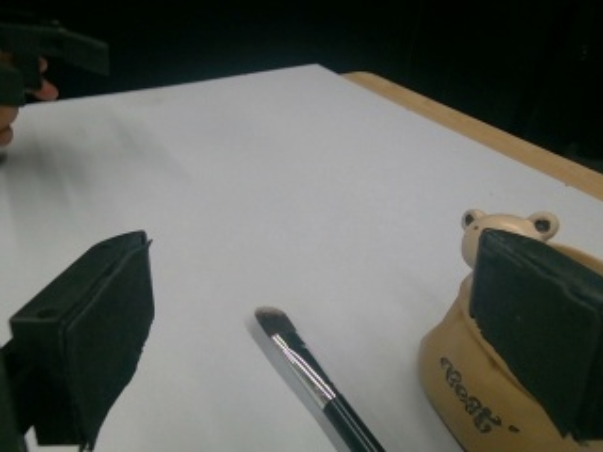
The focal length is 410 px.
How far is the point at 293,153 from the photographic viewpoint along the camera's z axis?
407 millimetres

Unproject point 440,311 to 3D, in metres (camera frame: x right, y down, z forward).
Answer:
(0.084, 0.053, 0.256)

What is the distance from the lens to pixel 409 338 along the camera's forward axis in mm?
238

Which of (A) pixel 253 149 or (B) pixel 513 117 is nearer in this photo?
(A) pixel 253 149

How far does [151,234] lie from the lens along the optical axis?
29.0 centimetres

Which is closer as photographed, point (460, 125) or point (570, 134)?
point (460, 125)

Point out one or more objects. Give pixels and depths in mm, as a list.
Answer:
- pot [483,396]: 165 mm
- brush [306,370]: 207 mm

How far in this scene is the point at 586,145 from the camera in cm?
188.4

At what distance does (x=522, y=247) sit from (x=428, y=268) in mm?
206

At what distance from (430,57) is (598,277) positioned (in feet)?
5.62

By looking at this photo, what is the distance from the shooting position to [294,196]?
1.135ft

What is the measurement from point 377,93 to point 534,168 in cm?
24.8

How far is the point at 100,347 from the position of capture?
68 millimetres

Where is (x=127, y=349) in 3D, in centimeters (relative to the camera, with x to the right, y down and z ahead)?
(-3.4, 2.4, 7.7)

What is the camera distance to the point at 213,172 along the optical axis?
36.7 cm

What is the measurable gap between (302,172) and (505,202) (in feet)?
0.59

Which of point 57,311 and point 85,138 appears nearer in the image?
point 57,311

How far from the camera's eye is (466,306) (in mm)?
174
